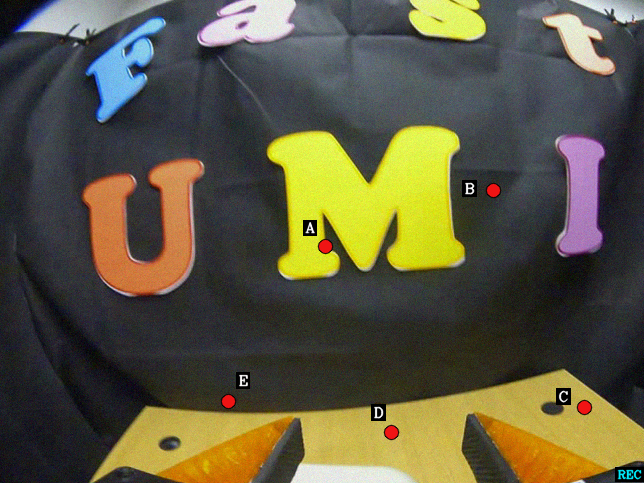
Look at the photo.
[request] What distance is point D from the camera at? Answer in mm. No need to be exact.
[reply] 489 millimeters
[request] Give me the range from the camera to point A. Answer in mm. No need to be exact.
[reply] 544 millimeters
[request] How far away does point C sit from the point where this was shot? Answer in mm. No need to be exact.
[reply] 403 millimeters
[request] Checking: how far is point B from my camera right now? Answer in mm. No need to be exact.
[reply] 521 millimeters
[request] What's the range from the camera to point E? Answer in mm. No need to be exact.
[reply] 583 millimeters
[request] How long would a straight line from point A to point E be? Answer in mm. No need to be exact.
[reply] 428 millimeters
